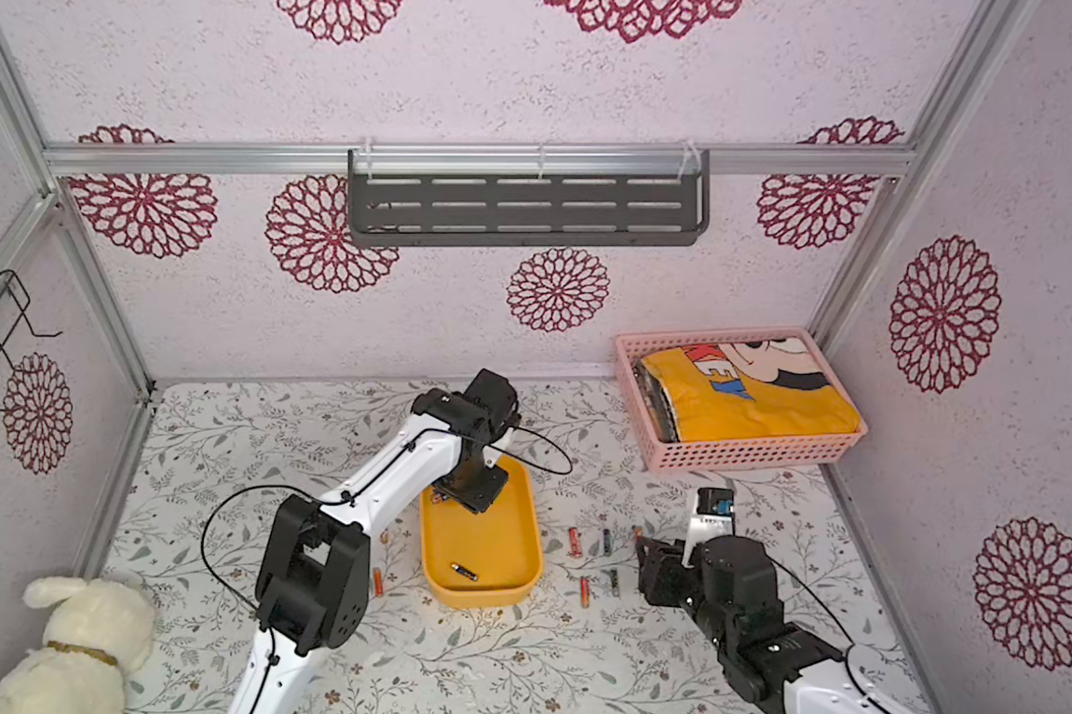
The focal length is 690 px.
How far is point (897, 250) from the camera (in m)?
1.03
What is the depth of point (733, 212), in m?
1.05
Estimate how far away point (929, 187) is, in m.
0.96
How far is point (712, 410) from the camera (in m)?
1.08
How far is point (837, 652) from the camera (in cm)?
61.5
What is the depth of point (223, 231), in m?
1.05
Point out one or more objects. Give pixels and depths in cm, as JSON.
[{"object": "pink plastic basket", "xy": [700, 397], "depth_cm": 109.1}, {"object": "yellow cartoon folded shirt", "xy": [744, 389], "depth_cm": 113.2}]
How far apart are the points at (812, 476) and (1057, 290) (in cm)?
42.0
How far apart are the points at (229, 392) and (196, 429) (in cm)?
9.8
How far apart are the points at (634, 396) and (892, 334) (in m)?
0.38
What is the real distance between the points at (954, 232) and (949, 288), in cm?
7.3
